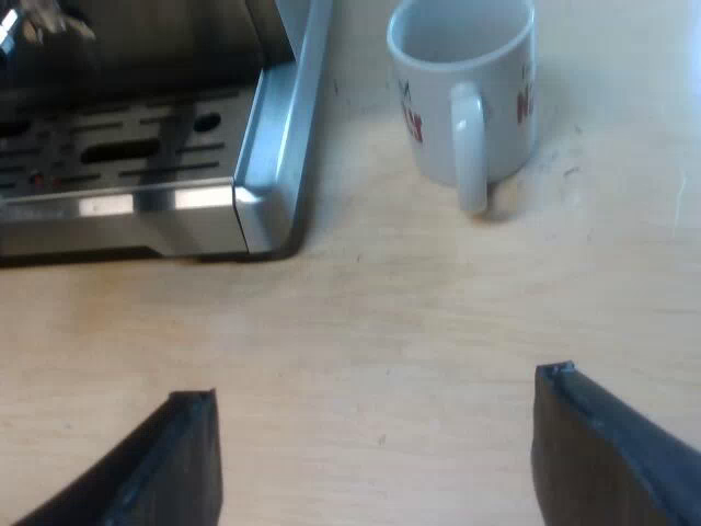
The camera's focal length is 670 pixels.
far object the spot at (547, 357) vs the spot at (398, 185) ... the spot at (398, 185)
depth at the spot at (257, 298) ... 40.5 cm
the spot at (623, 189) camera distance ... 39.5 cm
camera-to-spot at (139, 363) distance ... 39.5 cm
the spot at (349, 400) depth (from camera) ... 35.2 cm
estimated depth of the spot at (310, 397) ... 35.8 cm
